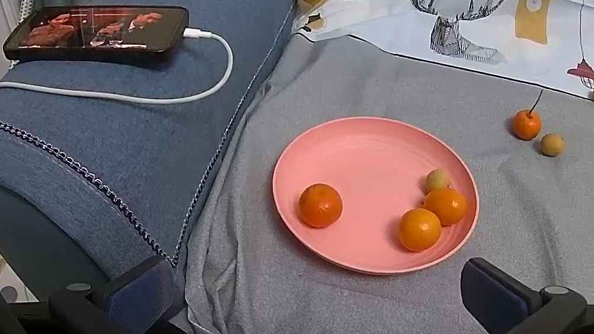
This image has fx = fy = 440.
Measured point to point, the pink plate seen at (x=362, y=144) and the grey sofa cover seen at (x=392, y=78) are 15.4 cm apart.
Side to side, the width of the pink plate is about 20.2 cm.
